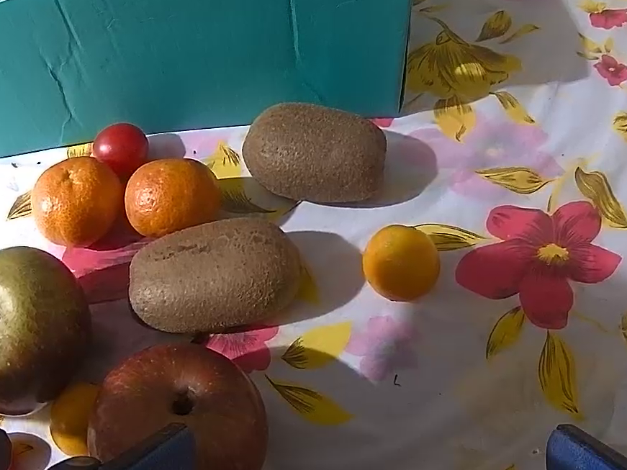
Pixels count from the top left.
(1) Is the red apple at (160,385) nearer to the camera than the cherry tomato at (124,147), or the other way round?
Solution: red apple
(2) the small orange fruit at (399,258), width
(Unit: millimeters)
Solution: 32
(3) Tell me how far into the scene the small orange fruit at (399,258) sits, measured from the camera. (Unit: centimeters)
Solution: 21.7
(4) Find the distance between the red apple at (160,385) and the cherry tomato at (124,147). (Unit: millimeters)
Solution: 137
